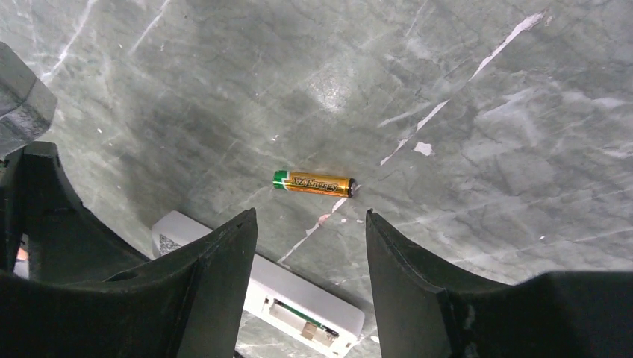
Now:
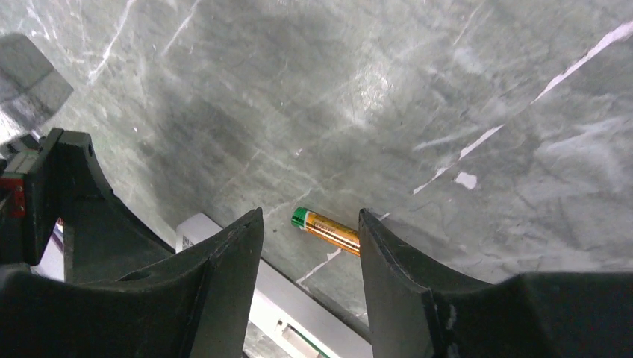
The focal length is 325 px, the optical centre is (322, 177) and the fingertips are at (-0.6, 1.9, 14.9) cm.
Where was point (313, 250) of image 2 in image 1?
[292, 228]
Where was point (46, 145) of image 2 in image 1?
[13, 157]
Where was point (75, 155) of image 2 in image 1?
[43, 167]
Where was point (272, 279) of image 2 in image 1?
[255, 262]
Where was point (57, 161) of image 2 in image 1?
[24, 174]
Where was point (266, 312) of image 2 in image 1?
[253, 293]
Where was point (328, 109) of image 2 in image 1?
[301, 96]
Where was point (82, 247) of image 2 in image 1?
[50, 263]
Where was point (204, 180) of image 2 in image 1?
[178, 175]
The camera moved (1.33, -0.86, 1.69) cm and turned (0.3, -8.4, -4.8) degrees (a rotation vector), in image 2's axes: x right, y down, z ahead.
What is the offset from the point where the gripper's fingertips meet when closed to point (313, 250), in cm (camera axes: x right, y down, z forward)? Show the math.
In image 1: (292, 228)
Lens distortion: small
Without the rotation = (292, 228) rotated by (-0.3, 8.4, 4.8) degrees = (335, 229)
Disparity in x = 335 - 313 = 22 px
Pixels from centre = 335 - 322 = 13 px
Depth = (focal length * move right - pixels from centre * move ahead) / disparity = (325 * 1.33 - 13 * 1.69) / 22 = (432.25 - 21.97) / 22 = 410.28 / 22 = 18.6 cm
Right of the camera = (x - centre x) * depth / focal length = (313 - 322) * 18.6 / 325 = -0.5 cm
Down from the camera = (y - centre y) * depth / focal length = (250 - 177) * 18.6 / 325 = 4.2 cm
From the fingertips = (right, down, depth) - fingertips = (-0.5, 4.2, 18.6) - (-0.6, 1.9, 14.9) = (0.1, 2.3, 3.7) cm
Would the fingertips close on that exact spot? no
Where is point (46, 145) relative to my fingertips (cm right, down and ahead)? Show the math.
In image 1: (13, 157)
Lens distortion: small
Without the rotation = (13, 157) rotated by (-0.3, 8.4, 4.8) degrees = (95, 140)
Disparity in x = 95 - 46 = 49 px
Pixels from centre = 95 - 322 = -227 px
Depth = (focal length * move right - pixels from centre * move ahead) / disparity = (325 * 1.33 - (-227) * 1.69) / 49 = (432.25 - (-383.63)) / 49 = 815.88 / 49 = 16.7 cm
Right of the camera ≈ -14.4 cm
Down from the camera ≈ -1.7 cm
From the fingertips = (right, down, depth) - fingertips = (-14.4, -1.7, 16.7) - (-0.6, 1.9, 14.9) = (-13.8, -3.6, 1.8) cm
Would the fingertips close on that exact spot? no
